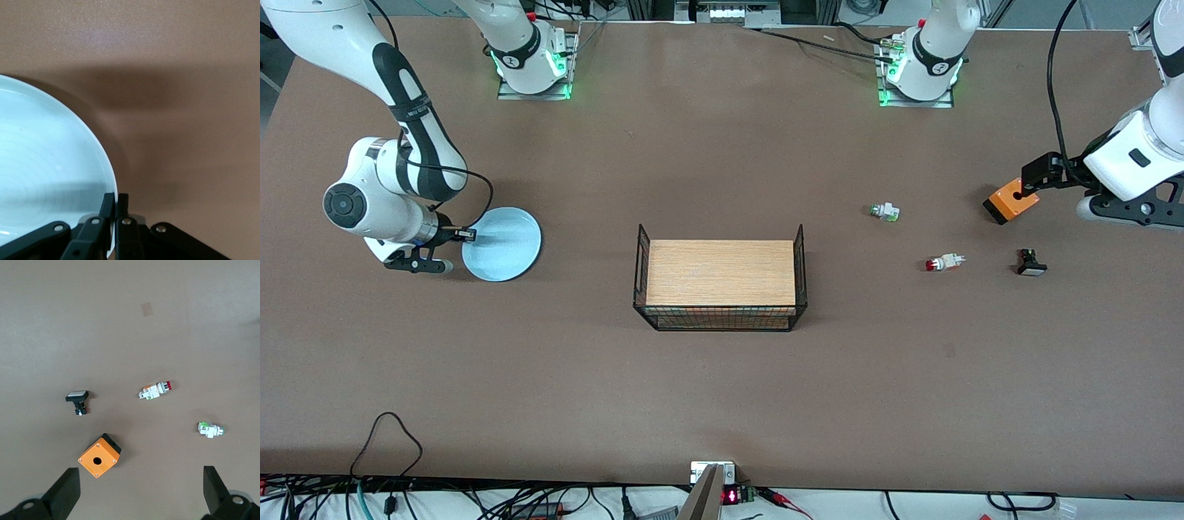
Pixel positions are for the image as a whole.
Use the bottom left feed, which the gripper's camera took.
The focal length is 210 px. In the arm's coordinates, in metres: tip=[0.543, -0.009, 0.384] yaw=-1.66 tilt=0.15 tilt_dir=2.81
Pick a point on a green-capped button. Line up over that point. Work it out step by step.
Green-capped button: pixel (211, 429)
Going straight down, the gripper lands at: (157, 380)
Error right in the picture ≈ 0.138 m
Error up in the picture ≈ -0.126 m
Picture right, in the arm's axes = (cos(yaw), sin(yaw)) = (cos(-1.66), sin(-1.66)) = (-0.089, -0.996)
Picture up, in the arm's axes = (-sin(yaw), cos(yaw)) = (0.996, -0.089)
Move = error right · picture right + error up · picture up = 0.138 · (-0.089, -0.996) + (-0.126) · (0.996, -0.089) = (-0.138, -0.126) m
Goal = tip + move = (0.543, -0.009) + (-0.138, -0.126) = (0.405, -0.135) m
Length of the move = √((-0.138)² + (-0.126)²) = 0.187 m
Lined up before the move (within 0.02 m)? 0.187 ≥ 0.02, so no
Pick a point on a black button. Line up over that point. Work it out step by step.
Black button: pixel (78, 401)
Going straight down, the gripper lands at: (157, 380)
Error right in the picture ≈ -0.200 m
Error up in the picture ≈ -0.044 m
Picture right, in the arm's axes = (cos(yaw), sin(yaw)) = (cos(-1.66), sin(-1.66)) = (-0.089, -0.996)
Picture up, in the arm's axes = (-sin(yaw), cos(yaw)) = (0.996, -0.089)
Move = error right · picture right + error up · picture up = -0.200 · (-0.089, -0.996) + (-0.044) · (0.996, -0.089) = (-0.026, 0.203) m
Goal = tip + move = (0.543, -0.009) + (-0.026, 0.203) = (0.517, 0.194) m
Length of the move = √((-0.026)² + 0.203²) = 0.205 m
Lined up before the move (within 0.02 m)? 0.205 ≥ 0.02, so no
